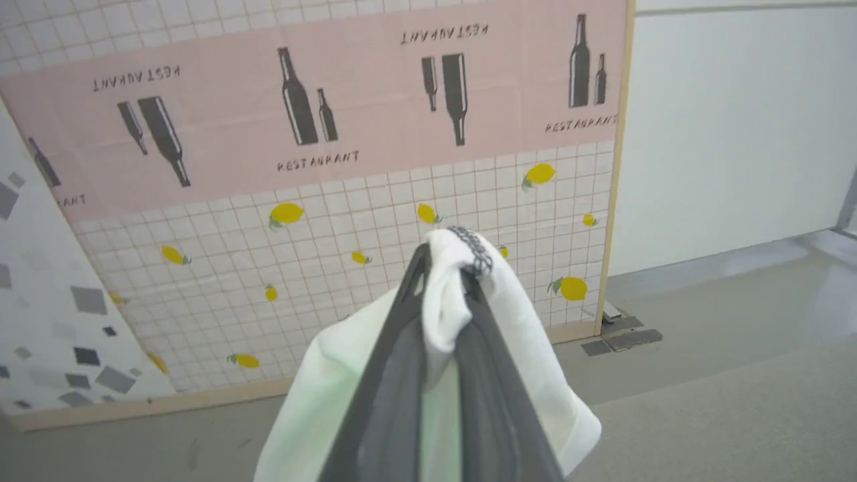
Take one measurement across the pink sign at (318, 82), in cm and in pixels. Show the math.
Actual size ≈ 29.2 cm
Endpoints: (309, 24), (333, 178)
Apparent size = √((333 - 309)² + (178 - 24)²) = 156 px
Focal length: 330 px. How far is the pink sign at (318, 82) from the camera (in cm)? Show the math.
Distance from the camera = focal length × actual size / apparent size = 330 × 29.2 / 156 = 61.8 cm
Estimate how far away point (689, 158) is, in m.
1.003
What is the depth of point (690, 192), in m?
1.055
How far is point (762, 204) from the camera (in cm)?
111.5
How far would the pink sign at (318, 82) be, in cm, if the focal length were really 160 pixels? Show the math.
Distance from the camera = focal length × actual size / apparent size = 160 × 29.2 / 156 = 29.9 cm
